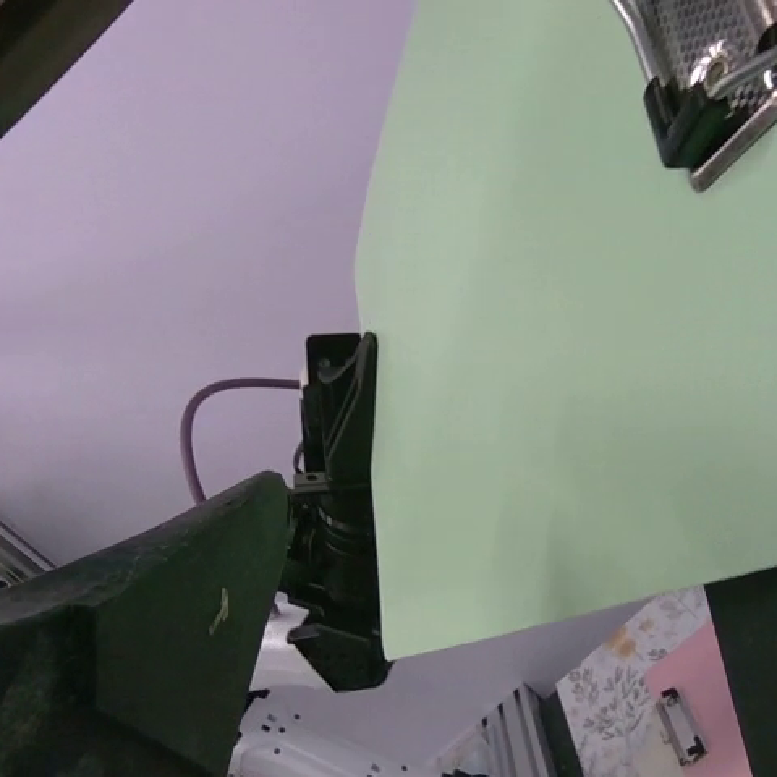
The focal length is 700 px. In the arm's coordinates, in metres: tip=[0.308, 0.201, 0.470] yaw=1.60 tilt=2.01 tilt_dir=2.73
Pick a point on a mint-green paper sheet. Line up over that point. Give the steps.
Mint-green paper sheet: at (683, 403)
Going straight down, the gripper lands: below the image
Offset right in the image: about 0.041 m
Offset up in the image: about -0.027 m, after correcting for the viewing angle (in raw pixels, the point is above the landing spot)
Image right, in the arm's axes = (cos(yaw), sin(yaw)) = (cos(1.60), sin(1.60)) = (-0.029, 1.000)
Image up, in the arm's axes = (-sin(yaw), cos(yaw)) = (-1.000, -0.029)
Move = offset right * image right + offset up * image up = 0.041 * (-0.029, 1.000) + (-0.027) * (-1.000, -0.029) = (0.026, 0.042) m
New position = tip + move = (0.308, 0.201) + (0.026, 0.042) = (0.334, 0.243) m
Distance to move = sqrt(0.026^2 + 0.042^2) = 0.049 m
Already lined up (within 0.02 m)? 0.049 >= 0.02, so no
